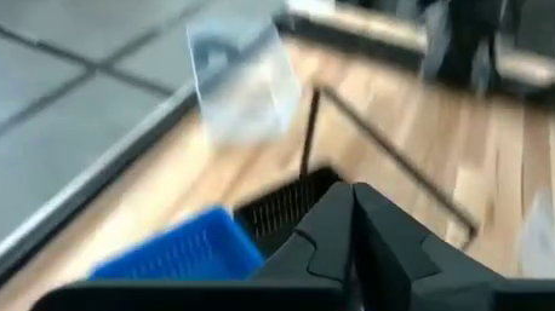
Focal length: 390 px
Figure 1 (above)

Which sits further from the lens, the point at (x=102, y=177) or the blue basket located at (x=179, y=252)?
point at (x=102, y=177)

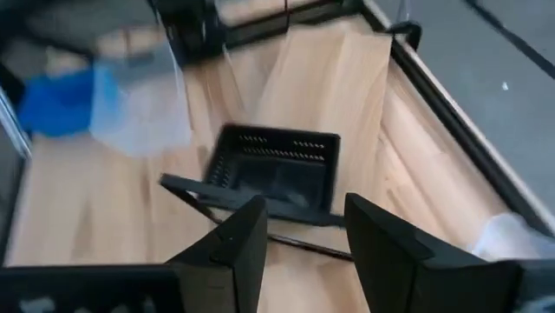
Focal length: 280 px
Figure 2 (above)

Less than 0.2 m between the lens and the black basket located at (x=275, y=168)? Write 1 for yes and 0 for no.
0

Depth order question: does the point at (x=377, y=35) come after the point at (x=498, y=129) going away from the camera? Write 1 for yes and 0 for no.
0

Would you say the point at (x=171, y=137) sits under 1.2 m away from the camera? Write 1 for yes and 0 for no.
1

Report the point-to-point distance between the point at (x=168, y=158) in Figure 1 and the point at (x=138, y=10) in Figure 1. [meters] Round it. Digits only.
2.52

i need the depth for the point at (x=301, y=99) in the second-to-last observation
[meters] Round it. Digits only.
0.65

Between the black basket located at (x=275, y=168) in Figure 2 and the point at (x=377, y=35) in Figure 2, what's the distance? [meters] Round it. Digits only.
0.33

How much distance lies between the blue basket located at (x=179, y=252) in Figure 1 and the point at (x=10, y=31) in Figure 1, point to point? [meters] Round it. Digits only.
2.76

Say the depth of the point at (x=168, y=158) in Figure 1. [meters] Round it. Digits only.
0.55

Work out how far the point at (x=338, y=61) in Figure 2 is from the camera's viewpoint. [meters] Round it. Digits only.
0.51

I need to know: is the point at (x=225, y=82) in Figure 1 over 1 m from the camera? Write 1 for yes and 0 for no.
0

